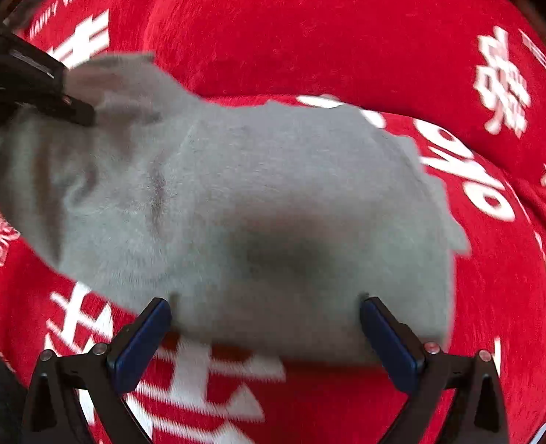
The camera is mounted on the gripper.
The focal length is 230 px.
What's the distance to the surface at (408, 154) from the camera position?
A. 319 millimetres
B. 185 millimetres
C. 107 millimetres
B
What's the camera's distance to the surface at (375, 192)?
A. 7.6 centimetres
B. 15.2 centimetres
B
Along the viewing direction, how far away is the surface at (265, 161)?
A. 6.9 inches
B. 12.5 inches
A
